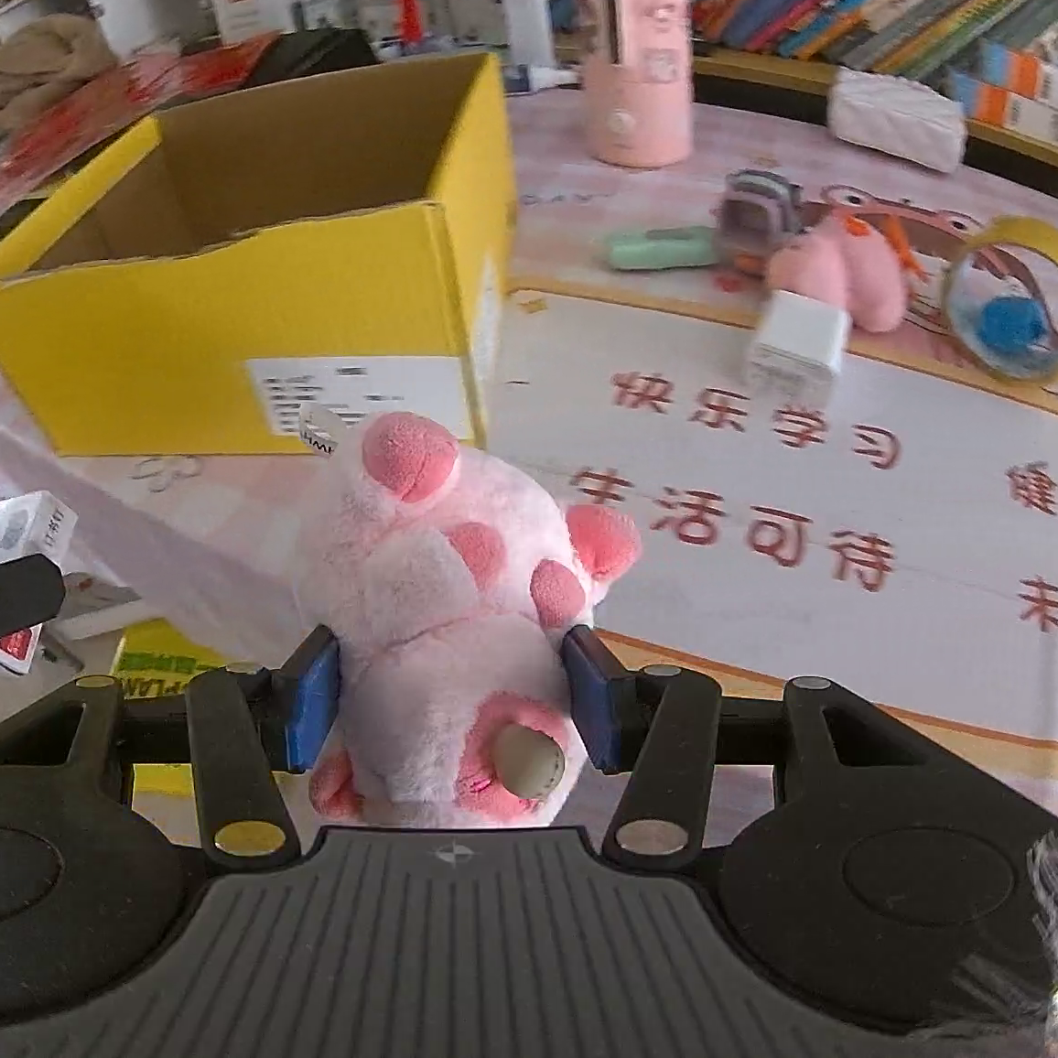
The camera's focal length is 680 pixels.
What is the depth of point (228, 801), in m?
0.062
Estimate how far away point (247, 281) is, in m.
0.238
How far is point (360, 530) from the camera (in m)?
0.132
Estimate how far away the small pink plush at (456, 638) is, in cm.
13.5
